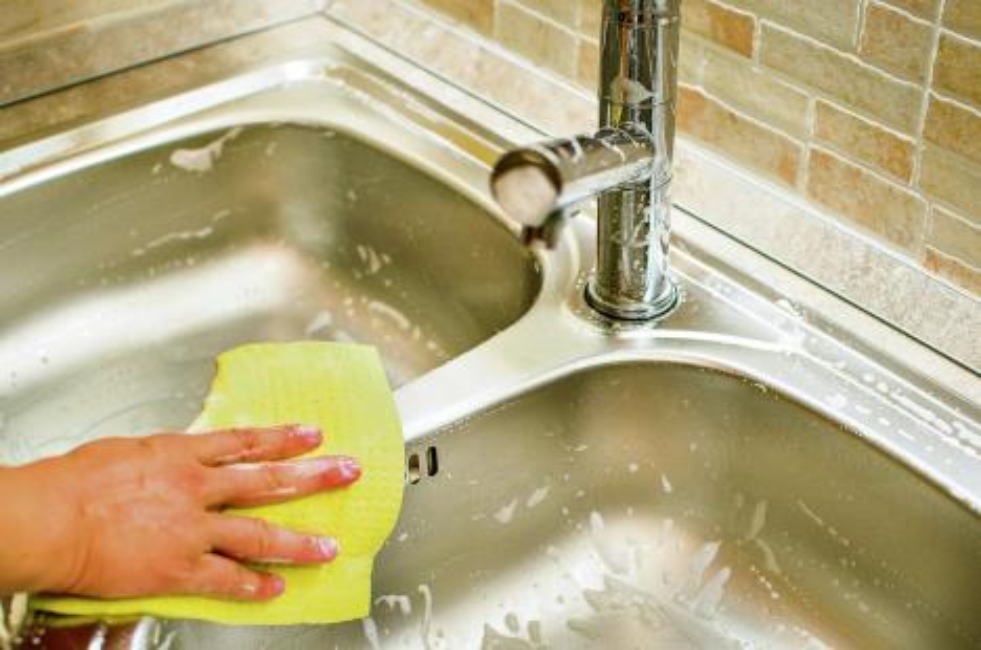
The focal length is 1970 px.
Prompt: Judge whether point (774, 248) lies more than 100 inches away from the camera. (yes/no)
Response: No.

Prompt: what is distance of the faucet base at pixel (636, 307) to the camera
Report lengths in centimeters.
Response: It's 110.5 centimeters away.

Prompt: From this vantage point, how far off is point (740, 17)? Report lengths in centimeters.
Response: Roughly 111.3 centimeters.

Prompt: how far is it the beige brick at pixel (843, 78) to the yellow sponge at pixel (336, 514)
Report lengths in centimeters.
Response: 36.3 centimeters or so.

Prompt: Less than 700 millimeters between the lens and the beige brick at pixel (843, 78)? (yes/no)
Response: No.

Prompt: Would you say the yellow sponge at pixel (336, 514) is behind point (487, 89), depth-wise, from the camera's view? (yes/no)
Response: No.

